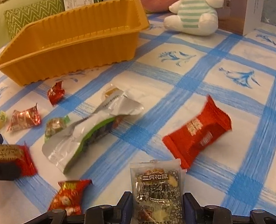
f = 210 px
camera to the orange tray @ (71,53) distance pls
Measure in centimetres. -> 31.3
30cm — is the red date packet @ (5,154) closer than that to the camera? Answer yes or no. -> Yes.
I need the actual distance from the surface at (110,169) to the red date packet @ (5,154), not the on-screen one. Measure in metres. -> 0.117
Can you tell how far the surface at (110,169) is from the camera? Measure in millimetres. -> 200
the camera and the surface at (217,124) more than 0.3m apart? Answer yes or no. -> No.
